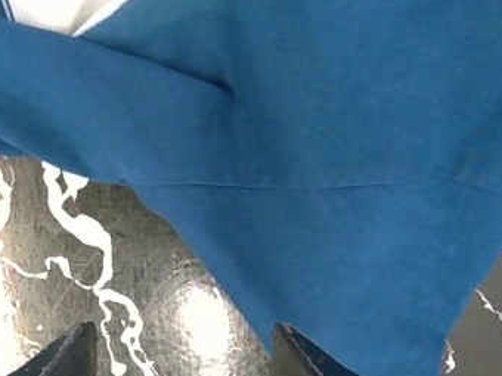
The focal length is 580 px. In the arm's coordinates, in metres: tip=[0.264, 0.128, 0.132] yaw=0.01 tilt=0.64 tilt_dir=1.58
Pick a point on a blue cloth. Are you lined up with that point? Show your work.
Blue cloth: at (307, 93)
Where the gripper would land if lowered vertically: (184, 243)
Error right in the picture: about 0.049 m
Error up in the picture: about 0.066 m
Picture right, in the arm's axes = (cos(yaw), sin(yaw)) = (cos(0.01), sin(0.01)) = (1.000, 0.010)
Picture up, in the arm's axes = (-sin(yaw), cos(yaw)) = (-0.010, 1.000)
Move = error right * picture right + error up * picture up = 0.049 * (1.000, 0.010) + 0.066 * (-0.010, 1.000) = (0.048, 0.066) m
Goal = tip + move = (0.264, 0.128) + (0.048, 0.066) = (0.312, 0.194) m
Distance to move = sqrt(0.048^2 + 0.066^2) = 0.082 m
Lined up (within 0.02 m)? 0.082 >= 0.02, so no
